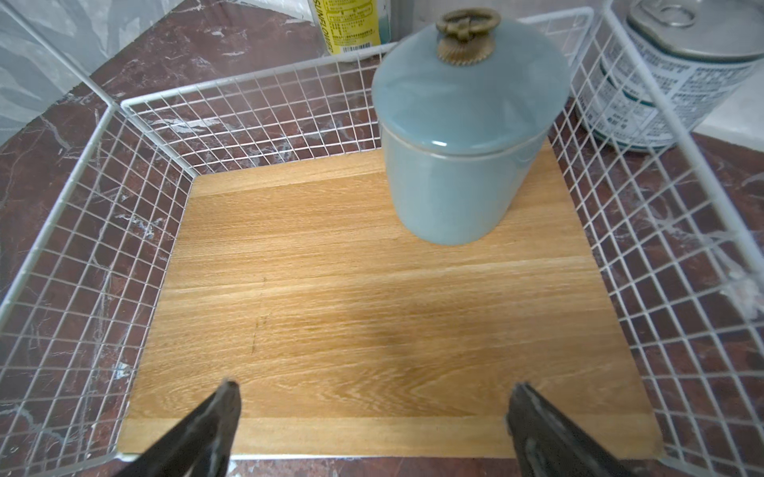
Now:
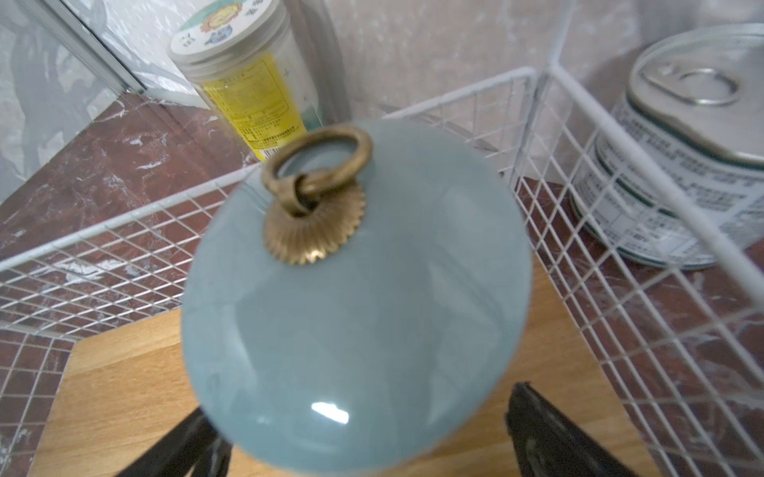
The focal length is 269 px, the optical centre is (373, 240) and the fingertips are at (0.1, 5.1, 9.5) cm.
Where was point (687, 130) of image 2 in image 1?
[655, 37]
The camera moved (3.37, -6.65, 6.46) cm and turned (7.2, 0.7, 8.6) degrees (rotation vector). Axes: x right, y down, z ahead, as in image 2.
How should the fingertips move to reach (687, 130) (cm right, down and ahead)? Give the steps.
In image 1: (655, 37)
Lens distortion: small, but non-square pixels can throw off triangulation
Estimated depth ≈ 9.2 cm
Right of the camera ≈ 10.8 cm
Down from the camera ≈ -3.6 cm
From the fingertips = (right, down, depth) - fingertips = (10.8, -3.6, 9.2) - (0.1, 5.1, 9.5) = (10.7, -8.7, -0.3) cm
Between the fingers? no
